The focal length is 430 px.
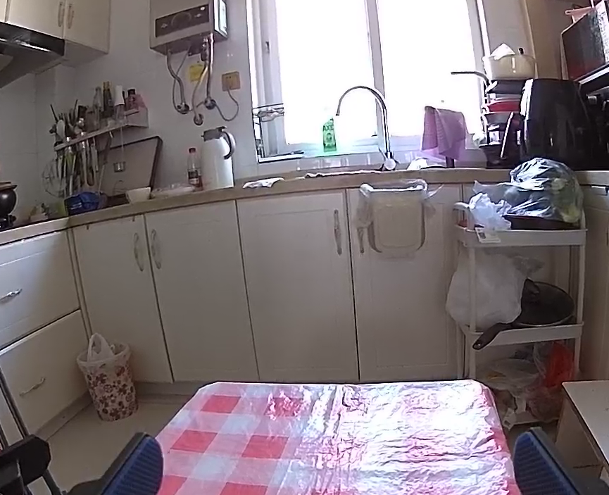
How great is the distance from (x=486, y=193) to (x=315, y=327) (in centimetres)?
72.2

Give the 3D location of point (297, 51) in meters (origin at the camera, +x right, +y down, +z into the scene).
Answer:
(-0.048, -0.966, 1.965)

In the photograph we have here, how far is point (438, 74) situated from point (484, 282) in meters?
1.180

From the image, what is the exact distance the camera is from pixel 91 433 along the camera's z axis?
136.5 cm

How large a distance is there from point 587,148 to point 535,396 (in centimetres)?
82.6

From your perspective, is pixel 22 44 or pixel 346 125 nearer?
pixel 22 44

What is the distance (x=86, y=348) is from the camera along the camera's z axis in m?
1.594

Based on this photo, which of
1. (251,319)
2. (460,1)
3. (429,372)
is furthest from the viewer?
(460,1)

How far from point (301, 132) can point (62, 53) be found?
3.866ft

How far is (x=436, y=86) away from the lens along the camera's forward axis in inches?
72.07

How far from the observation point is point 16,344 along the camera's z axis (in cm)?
123.1

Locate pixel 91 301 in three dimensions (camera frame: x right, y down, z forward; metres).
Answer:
(-0.871, 0.189, 1.607)

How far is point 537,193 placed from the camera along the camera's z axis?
3.422ft

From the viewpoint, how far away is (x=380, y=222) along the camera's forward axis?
1.241 meters

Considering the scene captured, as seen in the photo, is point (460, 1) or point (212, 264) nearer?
point (212, 264)

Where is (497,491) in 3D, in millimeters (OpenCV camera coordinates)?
(213, 263, 386)

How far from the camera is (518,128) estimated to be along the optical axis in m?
1.302

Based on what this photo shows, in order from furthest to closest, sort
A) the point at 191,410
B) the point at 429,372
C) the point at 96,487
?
the point at 429,372
the point at 191,410
the point at 96,487

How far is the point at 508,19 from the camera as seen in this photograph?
1646 millimetres

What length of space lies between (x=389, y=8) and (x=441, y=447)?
1986 millimetres

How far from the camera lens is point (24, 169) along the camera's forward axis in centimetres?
187.0

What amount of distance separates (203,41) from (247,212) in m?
0.972
